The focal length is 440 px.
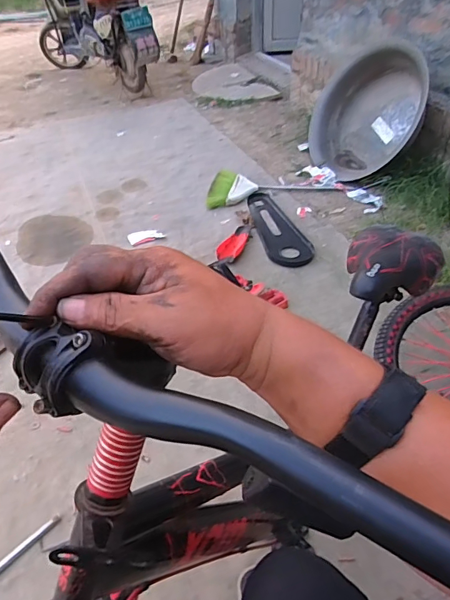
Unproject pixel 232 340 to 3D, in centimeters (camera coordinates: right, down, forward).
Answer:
(0.4, 2.3, 25.2)

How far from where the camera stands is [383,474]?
23.7 cm

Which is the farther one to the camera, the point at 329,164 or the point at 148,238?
the point at 329,164

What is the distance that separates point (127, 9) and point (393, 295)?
8.284 feet

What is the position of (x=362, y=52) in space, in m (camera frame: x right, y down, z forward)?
(0.702, -1.265, 2.269)

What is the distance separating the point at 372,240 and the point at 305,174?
1411mm

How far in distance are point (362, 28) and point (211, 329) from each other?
8.091 ft

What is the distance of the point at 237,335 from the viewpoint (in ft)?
0.828

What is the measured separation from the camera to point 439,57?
6.129 feet

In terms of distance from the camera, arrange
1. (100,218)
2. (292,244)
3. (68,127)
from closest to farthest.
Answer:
(292,244) < (100,218) < (68,127)

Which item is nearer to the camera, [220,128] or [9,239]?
[9,239]

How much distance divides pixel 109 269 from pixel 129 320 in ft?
0.112

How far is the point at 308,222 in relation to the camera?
174.8 centimetres

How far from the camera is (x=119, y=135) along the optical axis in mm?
2529

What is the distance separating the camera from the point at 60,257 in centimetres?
172.3

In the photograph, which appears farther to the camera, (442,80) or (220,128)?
(220,128)

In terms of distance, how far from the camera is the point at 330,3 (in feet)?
7.591

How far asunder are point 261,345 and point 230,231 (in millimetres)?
1468

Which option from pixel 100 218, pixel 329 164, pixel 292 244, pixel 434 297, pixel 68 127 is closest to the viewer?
pixel 434 297

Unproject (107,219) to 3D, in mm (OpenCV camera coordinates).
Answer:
(-486, -331, 1827)

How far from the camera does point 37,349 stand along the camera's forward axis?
0.802ft

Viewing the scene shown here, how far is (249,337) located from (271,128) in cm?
246.5

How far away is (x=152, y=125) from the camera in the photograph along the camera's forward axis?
260.7cm
